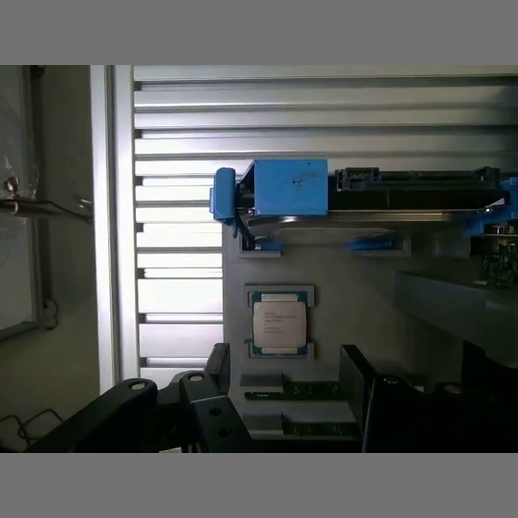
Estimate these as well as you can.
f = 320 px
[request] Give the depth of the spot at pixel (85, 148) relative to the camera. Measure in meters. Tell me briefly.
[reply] Roughly 1.071 m.
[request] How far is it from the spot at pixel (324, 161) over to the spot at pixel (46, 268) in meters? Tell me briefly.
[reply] ~1.265 m
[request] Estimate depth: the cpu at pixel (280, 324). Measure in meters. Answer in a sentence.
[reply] It's about 0.253 m away.
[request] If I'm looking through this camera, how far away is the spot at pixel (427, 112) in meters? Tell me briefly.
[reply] Depth: 0.262 m.
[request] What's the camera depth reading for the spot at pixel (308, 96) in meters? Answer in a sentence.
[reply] I'd say 0.265 m.
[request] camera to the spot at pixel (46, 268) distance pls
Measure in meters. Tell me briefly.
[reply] About 1.113 m.
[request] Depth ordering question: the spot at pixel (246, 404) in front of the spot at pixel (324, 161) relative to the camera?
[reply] no
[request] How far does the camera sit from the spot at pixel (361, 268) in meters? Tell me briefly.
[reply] Looks like 0.263 m.
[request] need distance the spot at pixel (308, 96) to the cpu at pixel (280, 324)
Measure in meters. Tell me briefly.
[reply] 0.190 m or so.
